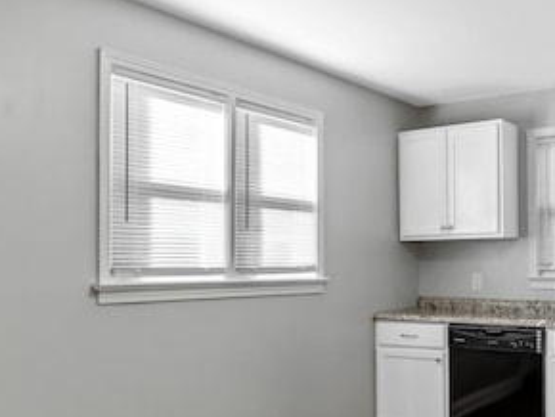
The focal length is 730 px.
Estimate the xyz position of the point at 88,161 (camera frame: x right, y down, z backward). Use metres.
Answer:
(-0.77, -0.18, -3.08)

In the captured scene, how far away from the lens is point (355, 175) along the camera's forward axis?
468cm

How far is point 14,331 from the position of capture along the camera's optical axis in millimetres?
2759

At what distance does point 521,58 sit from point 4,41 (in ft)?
9.02

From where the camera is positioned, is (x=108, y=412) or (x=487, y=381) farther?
(x=487, y=381)

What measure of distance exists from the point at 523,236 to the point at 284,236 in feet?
5.80

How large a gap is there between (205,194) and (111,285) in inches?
29.1

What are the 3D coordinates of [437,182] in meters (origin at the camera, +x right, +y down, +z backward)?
(1.08, -0.17, -4.88)

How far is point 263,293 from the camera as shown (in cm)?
387

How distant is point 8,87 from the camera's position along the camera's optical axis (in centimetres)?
283

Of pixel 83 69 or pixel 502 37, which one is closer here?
pixel 83 69

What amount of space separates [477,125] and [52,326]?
9.86ft

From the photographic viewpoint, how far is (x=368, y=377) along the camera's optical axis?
4.64 meters

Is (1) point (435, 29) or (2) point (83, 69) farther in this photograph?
(1) point (435, 29)

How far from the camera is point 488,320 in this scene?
4285mm

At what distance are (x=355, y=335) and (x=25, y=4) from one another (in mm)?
2700

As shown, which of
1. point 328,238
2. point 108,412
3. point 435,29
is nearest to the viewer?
point 108,412

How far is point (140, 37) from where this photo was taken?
11.0ft

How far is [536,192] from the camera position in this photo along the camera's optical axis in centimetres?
479

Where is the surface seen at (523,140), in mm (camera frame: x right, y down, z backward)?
(1664, -454, -4869)

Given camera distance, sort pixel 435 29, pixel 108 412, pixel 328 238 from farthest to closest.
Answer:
pixel 328 238
pixel 435 29
pixel 108 412

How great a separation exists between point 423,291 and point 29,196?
10.5 feet

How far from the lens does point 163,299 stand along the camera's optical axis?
3316 millimetres
